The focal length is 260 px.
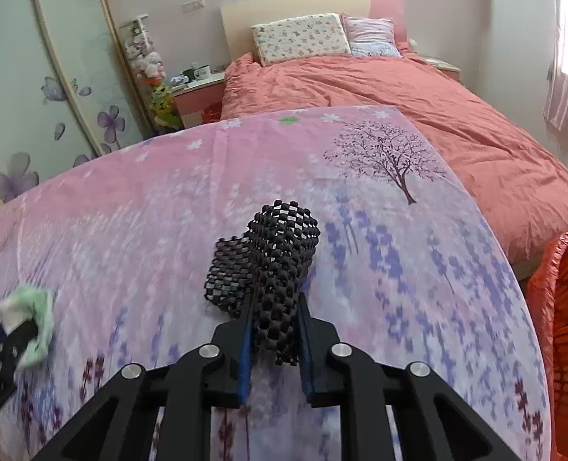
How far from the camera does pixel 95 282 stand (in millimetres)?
151

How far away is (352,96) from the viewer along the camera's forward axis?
0.93 meters

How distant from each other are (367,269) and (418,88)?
4.165 ft

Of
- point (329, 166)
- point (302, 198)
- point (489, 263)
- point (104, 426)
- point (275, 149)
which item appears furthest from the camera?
point (275, 149)

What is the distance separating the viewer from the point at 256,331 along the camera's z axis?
0.10 metres

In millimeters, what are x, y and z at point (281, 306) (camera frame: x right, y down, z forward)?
(-1, 31, 102)

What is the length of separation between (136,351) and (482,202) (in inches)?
25.48

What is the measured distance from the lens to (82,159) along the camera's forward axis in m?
1.06

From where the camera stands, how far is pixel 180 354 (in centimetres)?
11.4

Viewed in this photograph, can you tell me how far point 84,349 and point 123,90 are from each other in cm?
204.5

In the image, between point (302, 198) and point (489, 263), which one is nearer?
point (489, 263)

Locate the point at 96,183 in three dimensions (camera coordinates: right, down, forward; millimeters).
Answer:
(-230, -61, 253)

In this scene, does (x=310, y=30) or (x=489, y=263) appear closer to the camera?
(x=489, y=263)

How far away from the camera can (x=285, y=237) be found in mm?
122

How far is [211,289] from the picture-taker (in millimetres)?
129

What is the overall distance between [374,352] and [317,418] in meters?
0.04

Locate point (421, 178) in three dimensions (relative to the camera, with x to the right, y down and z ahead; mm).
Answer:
(109, -42, 180)

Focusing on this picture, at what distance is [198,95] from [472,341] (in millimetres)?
1818

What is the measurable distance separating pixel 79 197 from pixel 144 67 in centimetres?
175.5

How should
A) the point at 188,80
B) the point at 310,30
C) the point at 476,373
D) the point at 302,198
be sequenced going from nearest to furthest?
1. the point at 476,373
2. the point at 302,198
3. the point at 310,30
4. the point at 188,80

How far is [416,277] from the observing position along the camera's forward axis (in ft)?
0.42

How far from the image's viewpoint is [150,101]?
5.370 ft

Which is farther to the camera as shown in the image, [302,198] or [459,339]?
[302,198]
